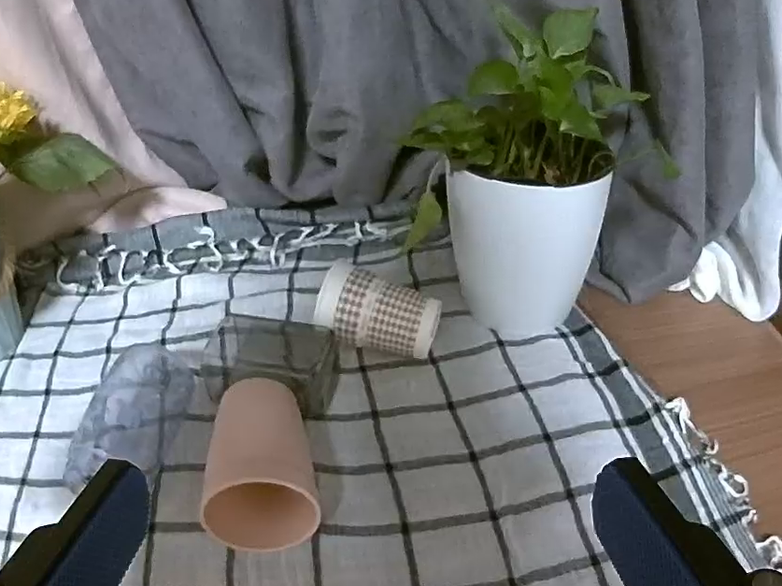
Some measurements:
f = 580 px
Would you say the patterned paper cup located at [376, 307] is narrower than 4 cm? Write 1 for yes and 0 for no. 0
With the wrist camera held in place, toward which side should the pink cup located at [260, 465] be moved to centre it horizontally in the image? right
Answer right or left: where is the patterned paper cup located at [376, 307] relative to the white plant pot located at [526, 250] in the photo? left
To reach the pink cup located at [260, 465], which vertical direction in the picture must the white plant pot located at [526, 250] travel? down
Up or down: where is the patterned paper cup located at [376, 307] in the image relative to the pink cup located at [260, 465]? up
